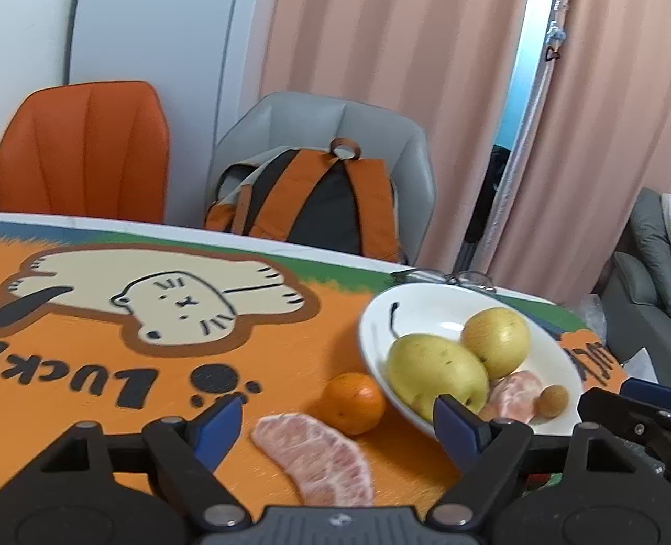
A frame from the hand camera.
### the depth at the point at (163, 135)? Report lengths in mm. Roughly is fine.
843

### closer to camera: the point at (354, 48) or the point at (579, 267)?
point at (354, 48)

### depth from camera for the point at (292, 17)
Report lengths in mm. Roughly is fine.
1202

### How much farther into the scene does the point at (347, 177) lie than the point at (125, 305)? Report lengths in mm. Roughly is fine.
410

### the depth at the point at (345, 277)? Report lengths in mm. Roughly is fine.
438

### Distance of the point at (345, 277) relative to the point at (163, 135)? Report lengths in mm. Roughly is fine.
684

